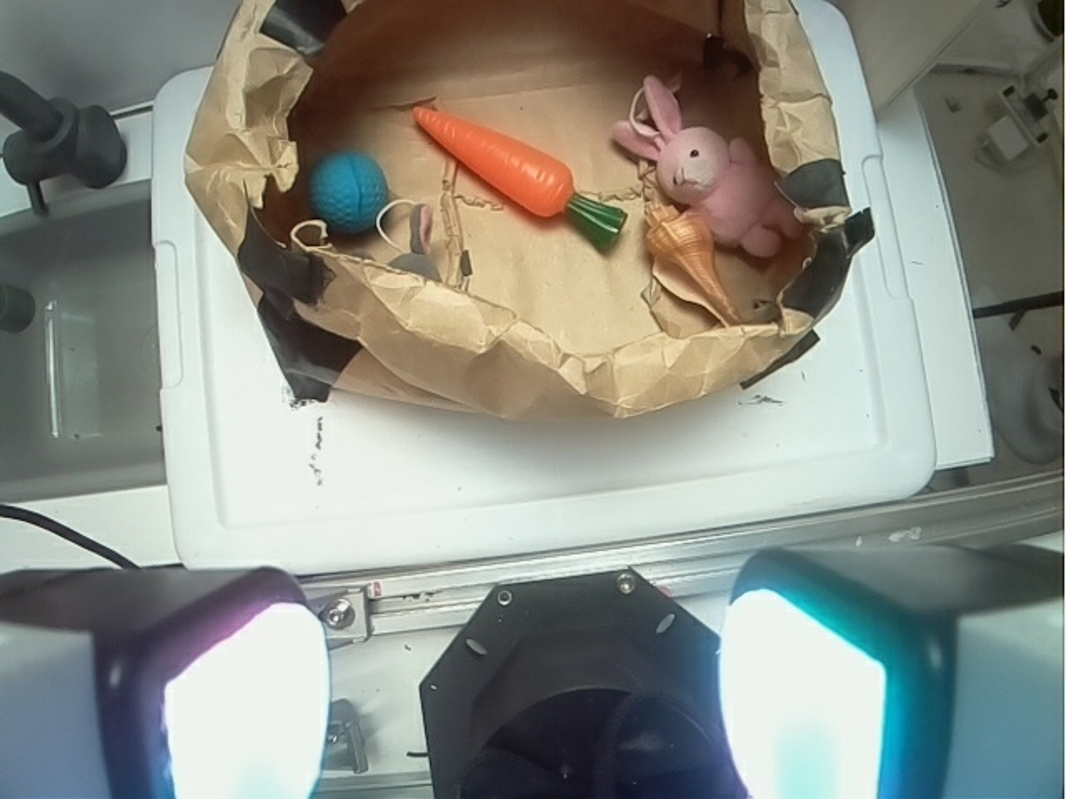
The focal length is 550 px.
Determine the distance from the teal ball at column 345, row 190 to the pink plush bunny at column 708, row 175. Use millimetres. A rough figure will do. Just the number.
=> 177
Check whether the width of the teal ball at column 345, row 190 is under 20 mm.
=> no
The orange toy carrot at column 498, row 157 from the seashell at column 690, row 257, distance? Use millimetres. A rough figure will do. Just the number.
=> 111
